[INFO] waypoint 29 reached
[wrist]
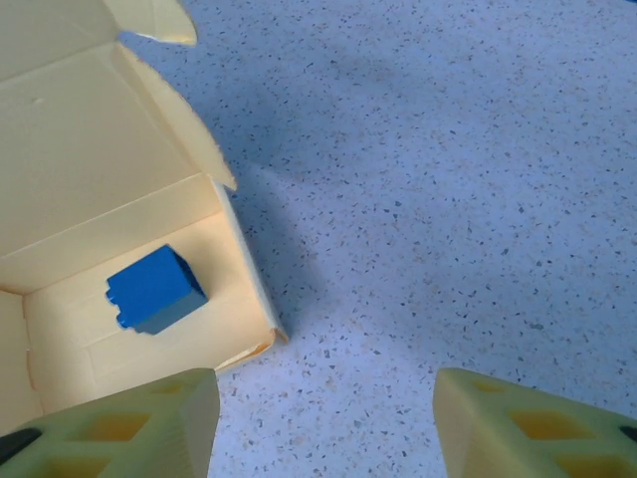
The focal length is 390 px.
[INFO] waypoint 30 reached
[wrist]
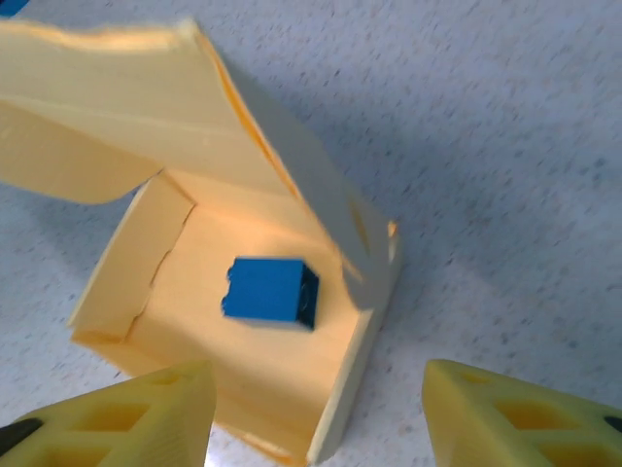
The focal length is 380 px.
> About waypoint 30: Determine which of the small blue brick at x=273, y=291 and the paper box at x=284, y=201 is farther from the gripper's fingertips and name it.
paper box
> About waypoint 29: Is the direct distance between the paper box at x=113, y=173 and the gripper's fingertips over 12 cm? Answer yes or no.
Yes
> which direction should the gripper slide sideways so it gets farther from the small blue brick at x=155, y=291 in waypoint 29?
right
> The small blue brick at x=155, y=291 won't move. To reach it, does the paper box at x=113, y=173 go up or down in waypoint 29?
down
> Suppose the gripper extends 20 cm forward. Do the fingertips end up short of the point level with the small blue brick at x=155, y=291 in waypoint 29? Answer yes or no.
No
